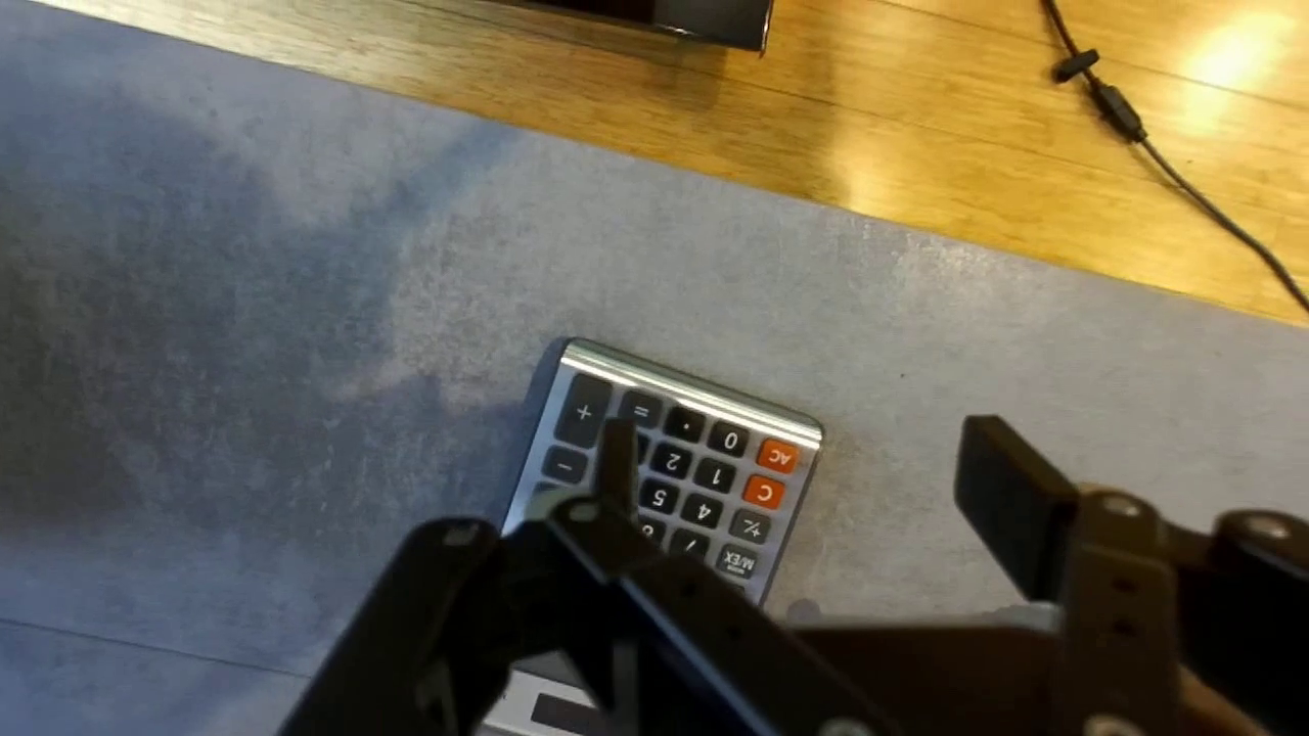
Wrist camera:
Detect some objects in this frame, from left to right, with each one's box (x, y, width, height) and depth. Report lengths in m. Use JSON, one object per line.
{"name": "silver calculator", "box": [485, 338, 338, 398], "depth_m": 0.274}
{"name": "black cable", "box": [1042, 0, 267, 313], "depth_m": 1.030}

